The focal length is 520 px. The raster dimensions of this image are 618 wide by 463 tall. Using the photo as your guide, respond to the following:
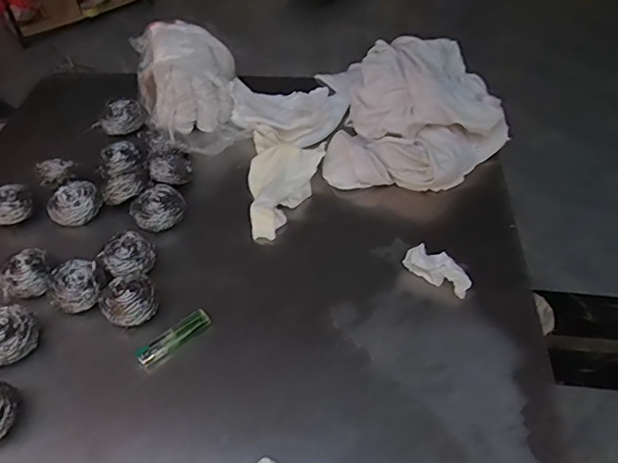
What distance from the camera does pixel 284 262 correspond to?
2.108 ft

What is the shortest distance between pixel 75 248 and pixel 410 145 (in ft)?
1.613

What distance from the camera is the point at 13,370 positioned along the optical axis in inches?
21.72

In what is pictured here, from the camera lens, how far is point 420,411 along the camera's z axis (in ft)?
1.728

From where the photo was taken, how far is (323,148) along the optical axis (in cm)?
74.7

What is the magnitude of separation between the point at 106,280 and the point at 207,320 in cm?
13.6

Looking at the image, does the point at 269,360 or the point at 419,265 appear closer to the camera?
the point at 269,360

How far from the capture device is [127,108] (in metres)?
0.830

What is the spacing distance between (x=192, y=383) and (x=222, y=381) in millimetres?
32

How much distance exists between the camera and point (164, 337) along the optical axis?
0.567 meters

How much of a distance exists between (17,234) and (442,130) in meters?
0.618

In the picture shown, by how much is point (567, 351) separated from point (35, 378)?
148.1 centimetres

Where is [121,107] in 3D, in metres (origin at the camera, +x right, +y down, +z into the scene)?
(-0.306, -0.202, 0.830)

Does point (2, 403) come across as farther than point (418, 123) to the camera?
No

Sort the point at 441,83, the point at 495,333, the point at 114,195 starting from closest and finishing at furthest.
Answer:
1. the point at 495,333
2. the point at 114,195
3. the point at 441,83

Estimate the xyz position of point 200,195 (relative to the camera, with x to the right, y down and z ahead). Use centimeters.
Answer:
(-16.0, -5.3, 75.7)

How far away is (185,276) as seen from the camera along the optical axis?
62.6 cm

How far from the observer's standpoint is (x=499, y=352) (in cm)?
56.5

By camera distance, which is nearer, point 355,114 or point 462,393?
point 462,393

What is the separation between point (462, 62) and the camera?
0.876m

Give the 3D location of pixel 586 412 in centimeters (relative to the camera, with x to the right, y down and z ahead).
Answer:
(74.2, 48.6, 140.8)

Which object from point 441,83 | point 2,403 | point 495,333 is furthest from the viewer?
point 441,83

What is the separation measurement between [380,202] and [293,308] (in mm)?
232
